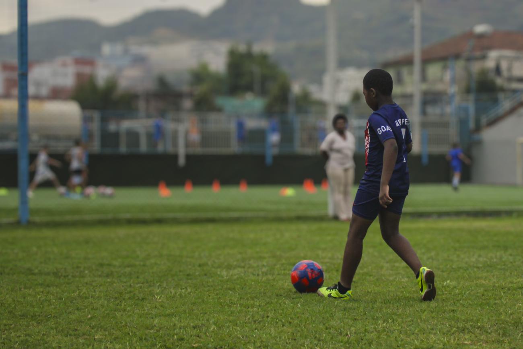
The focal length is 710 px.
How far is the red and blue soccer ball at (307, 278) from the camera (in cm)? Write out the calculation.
Edge pixels: (290, 276), (324, 276)
Physical size ≈ 29.0 cm
Apparent size = 324 - 290 = 34 px
Depth = focal length × physical size / apparent size = 710 × 29.0 / 34 = 605.6 cm
